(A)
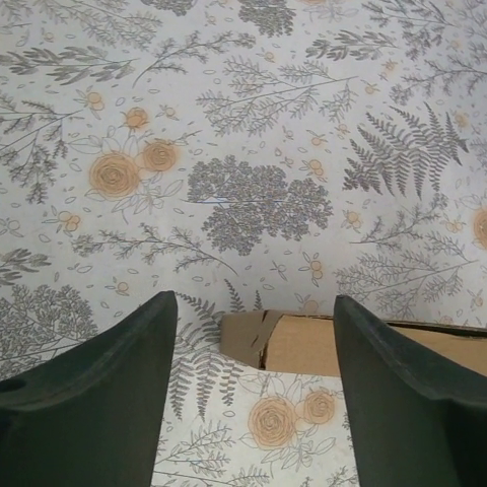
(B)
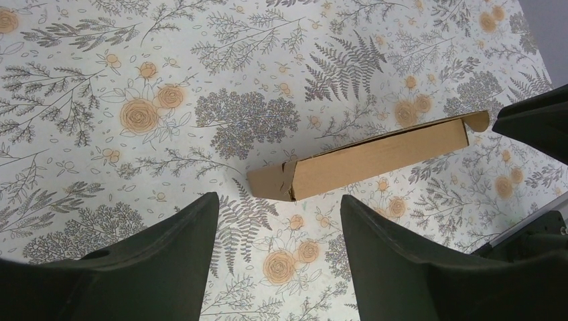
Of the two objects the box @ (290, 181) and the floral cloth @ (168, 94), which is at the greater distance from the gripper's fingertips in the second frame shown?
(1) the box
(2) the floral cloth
(2)
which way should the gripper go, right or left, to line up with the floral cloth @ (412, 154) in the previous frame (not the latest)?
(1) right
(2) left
(1)
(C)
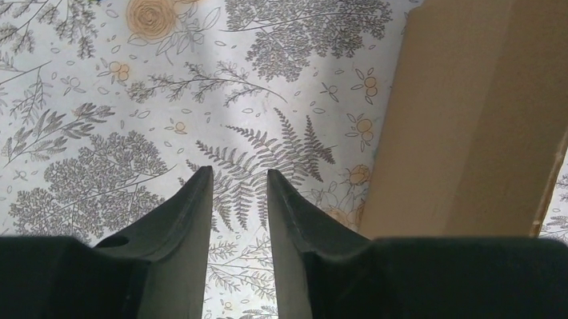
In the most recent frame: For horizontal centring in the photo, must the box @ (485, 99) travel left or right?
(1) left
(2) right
(1)
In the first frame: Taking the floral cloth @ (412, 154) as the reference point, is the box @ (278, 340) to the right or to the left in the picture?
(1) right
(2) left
(2)
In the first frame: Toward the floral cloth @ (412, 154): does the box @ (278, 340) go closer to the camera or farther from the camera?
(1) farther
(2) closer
(1)
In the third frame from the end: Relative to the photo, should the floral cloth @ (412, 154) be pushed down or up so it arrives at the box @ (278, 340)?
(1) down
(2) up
(1)
